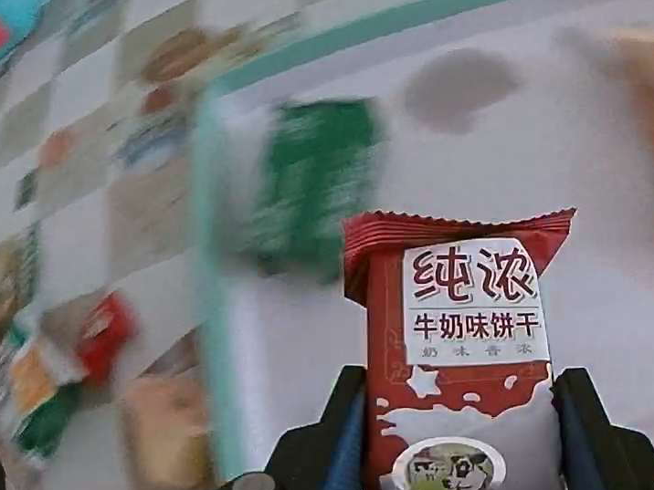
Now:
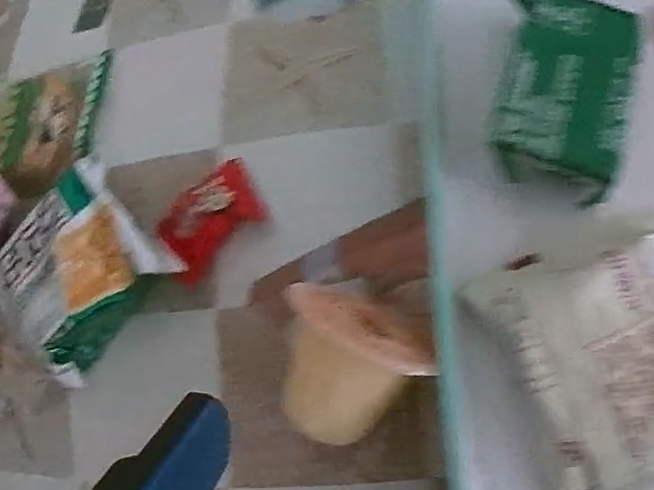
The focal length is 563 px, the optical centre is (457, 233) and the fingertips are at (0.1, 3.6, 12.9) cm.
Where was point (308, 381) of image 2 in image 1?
[143, 449]
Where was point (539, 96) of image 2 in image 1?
[276, 202]
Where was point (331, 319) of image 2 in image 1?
[148, 404]
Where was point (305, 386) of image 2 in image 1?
[146, 448]
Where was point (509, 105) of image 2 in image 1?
[256, 215]
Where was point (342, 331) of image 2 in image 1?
[153, 412]
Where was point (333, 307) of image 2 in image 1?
[158, 393]
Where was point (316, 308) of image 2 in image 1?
[141, 398]
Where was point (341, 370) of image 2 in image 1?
[155, 439]
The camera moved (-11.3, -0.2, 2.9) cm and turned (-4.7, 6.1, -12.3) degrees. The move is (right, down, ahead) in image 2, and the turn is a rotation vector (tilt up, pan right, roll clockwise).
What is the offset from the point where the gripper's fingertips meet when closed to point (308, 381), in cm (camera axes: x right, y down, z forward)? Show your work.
Match in image 1: (143, 449)
Lens distortion: too large to triangulate
Depth by eye ≈ 14.6 cm
Right of the camera ≈ -4.1 cm
Down from the camera ≈ 4.0 cm
Offset = (right, down, depth) - fingertips = (-4.1, 4.0, 14.6) - (0.1, 3.6, 12.9) = (-4.2, 0.4, 1.7) cm
Would the fingertips close on that exact spot? no
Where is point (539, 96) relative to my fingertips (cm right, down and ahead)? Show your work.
Match in image 1: (276, 202)
Lens distortion: small
With the camera's turn undone = (276, 202) rotated by (4.7, -6.1, 12.3) degrees = (222, 107)
Shift in x = 222 - 539 = -317 px
Pixels from centre = 222 - 457 = -235 px
Depth = (focal length × move right - pixels from centre × move ahead) / shift = (563 × (-11.3) - (-235) × 2.9) / (-317) = (-6361.9 - (-681.5)) / (-317) = -5680.4 / (-317) = 17.9 cm
Right of the camera ≈ 2.7 cm
Down from the camera ≈ -4.5 cm
Offset = (right, down, depth) - fingertips = (2.7, -4.5, 17.9) - (0.1, 3.6, 12.9) = (2.6, -8.1, 5.0) cm
Would the fingertips close on that exact spot? no
